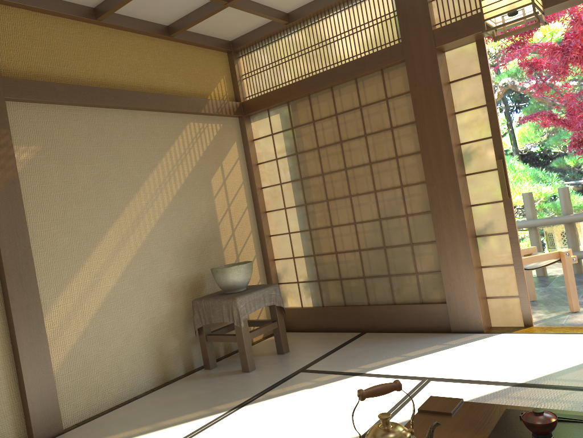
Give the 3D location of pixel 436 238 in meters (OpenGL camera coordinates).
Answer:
(1.16, -0.15, -4.04)

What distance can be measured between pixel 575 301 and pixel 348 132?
247 cm

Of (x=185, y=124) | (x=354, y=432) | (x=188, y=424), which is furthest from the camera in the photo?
(x=185, y=124)

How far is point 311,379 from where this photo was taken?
138 inches

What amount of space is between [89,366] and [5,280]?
2.83 feet

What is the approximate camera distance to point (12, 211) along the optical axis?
3.24 meters

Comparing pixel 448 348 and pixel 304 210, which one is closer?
pixel 448 348

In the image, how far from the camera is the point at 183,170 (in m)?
4.50

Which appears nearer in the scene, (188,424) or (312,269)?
(188,424)

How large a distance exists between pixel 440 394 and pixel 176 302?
2.31 m

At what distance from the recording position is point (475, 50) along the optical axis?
3.91m

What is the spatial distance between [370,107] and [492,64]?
6102mm

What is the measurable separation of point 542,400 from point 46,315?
10.0 ft

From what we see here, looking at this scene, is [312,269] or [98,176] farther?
[312,269]

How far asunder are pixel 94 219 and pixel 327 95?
90.1 inches

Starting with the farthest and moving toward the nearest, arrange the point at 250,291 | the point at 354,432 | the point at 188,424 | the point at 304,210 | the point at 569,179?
the point at 569,179
the point at 304,210
the point at 250,291
the point at 188,424
the point at 354,432

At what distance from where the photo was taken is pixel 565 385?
2.69 meters

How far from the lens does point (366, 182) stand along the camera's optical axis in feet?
14.7

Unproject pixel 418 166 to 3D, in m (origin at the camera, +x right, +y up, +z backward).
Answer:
(1.05, 0.43, -4.17)

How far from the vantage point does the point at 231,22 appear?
466 cm

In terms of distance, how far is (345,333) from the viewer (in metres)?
4.60

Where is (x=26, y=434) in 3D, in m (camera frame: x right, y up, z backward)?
(-1.68, -1.37, -3.21)

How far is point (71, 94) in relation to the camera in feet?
12.1
